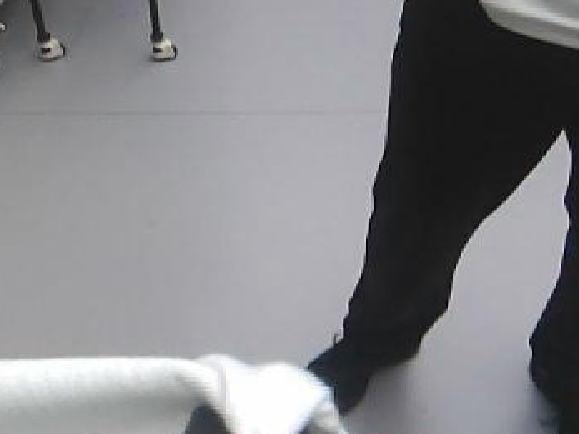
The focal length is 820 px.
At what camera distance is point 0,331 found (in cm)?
161.0

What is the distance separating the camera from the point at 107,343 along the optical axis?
5.200 ft

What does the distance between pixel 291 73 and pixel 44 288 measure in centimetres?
103.6

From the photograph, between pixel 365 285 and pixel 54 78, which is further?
pixel 54 78

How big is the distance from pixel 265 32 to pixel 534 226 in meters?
1.150

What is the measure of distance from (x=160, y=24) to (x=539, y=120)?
195.2cm

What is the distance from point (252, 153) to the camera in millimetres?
2086

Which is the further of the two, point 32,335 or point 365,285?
point 32,335

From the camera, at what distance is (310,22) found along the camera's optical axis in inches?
104.18

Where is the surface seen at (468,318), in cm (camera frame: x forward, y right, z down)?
(161.9, 34.5, 19.8)

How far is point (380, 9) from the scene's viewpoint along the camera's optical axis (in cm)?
270.5

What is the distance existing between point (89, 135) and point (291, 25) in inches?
31.75

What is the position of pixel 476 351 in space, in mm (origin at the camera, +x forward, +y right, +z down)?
(1550, 346, 251)

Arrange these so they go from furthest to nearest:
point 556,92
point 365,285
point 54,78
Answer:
point 54,78 → point 365,285 → point 556,92

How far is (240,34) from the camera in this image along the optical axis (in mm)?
2600

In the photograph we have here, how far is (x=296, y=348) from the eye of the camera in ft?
5.162

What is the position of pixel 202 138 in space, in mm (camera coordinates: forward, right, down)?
(2145, -229, -205)

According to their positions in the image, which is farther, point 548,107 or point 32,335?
point 32,335

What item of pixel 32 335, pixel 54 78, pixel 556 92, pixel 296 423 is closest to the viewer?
pixel 296 423

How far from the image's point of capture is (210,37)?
8.483 ft

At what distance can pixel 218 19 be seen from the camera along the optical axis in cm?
268.5

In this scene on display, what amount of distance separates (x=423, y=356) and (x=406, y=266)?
0.420 m

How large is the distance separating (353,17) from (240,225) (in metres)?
1.073
